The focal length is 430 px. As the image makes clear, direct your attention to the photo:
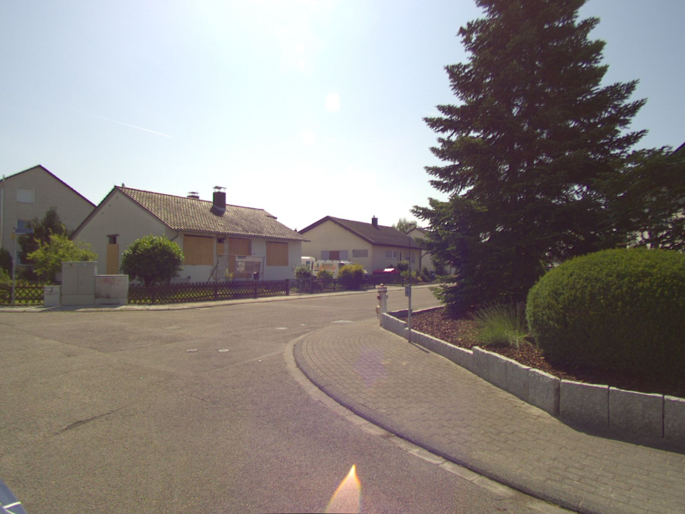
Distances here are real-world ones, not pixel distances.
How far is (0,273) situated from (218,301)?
59.3 feet

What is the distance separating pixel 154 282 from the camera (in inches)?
734

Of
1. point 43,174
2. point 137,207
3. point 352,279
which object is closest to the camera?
point 137,207

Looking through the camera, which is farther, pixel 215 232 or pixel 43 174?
pixel 43 174

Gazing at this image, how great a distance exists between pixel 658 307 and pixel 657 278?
35 cm

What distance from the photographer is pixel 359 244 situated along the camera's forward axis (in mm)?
42012

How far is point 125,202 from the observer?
953 inches

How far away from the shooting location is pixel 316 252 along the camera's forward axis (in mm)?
44860

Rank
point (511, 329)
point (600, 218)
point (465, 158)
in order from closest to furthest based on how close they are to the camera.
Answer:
point (511, 329) < point (600, 218) < point (465, 158)

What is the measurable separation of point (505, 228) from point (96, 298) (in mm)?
14166

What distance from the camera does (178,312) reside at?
14210mm

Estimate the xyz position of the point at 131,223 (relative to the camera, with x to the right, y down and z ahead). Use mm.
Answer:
(-12040, -1845, 23658)

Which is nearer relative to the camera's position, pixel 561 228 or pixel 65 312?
pixel 561 228

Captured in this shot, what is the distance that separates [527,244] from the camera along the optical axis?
993cm

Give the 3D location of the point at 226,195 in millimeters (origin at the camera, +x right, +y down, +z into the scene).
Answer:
(-8372, -4328, 30189)

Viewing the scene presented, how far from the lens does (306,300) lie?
64.1 ft

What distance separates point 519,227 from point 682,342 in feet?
19.3

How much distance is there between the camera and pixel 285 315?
43.7 feet

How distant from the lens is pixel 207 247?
80.2 feet

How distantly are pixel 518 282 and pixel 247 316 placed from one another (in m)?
7.60

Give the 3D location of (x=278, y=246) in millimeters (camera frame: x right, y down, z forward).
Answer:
(-4544, -711, 29658)

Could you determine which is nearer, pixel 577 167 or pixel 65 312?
pixel 577 167

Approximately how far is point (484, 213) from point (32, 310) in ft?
48.5
